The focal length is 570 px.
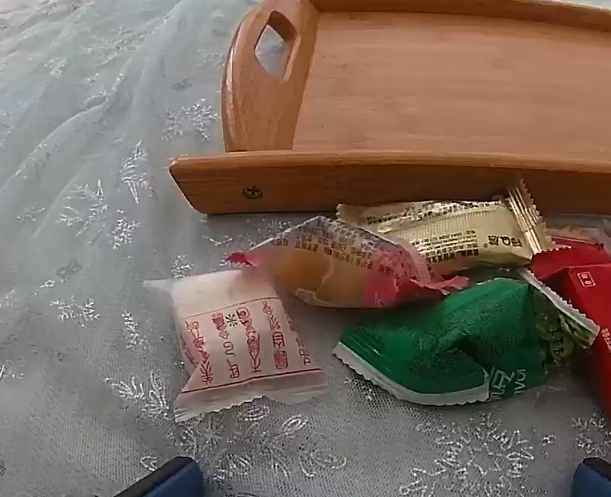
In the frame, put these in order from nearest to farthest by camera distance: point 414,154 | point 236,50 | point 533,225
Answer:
point 533,225 < point 414,154 < point 236,50

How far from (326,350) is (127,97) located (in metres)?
0.217

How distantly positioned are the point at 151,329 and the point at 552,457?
13.0 cm

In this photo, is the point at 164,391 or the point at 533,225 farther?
the point at 533,225

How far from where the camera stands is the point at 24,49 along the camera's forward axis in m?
0.446

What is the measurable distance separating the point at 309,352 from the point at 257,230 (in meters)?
0.066

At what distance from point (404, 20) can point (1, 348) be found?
33.2cm

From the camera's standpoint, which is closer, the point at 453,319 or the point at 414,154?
the point at 453,319

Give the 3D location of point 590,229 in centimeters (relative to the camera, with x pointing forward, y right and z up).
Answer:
(19.9, 10.8, 1.0)

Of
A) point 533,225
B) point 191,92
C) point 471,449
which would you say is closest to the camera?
point 471,449

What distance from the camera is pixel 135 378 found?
0.167 meters

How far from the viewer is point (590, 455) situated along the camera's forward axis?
0.135 m

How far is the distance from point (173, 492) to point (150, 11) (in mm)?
430

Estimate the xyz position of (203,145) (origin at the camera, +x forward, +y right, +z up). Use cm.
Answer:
(27.5, -5.1, 5.1)

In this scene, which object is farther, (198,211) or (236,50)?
(236,50)

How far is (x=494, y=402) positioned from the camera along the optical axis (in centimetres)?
15.2

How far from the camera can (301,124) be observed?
0.272 metres

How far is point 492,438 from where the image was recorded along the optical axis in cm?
14.4

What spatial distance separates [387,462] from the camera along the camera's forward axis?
0.464ft

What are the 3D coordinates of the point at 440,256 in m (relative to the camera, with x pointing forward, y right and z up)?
(0.189, 0.046, -0.002)

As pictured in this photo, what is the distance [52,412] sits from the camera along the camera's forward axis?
16.2 centimetres

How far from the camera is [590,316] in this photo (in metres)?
0.149

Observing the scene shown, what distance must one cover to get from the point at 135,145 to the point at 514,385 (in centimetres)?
21.2
